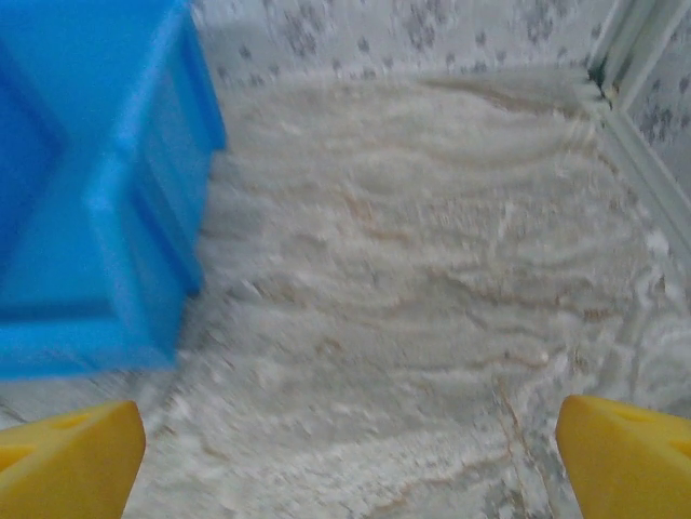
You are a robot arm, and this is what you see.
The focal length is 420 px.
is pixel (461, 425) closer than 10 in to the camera yes
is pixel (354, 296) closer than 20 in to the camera yes
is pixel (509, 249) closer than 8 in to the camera no
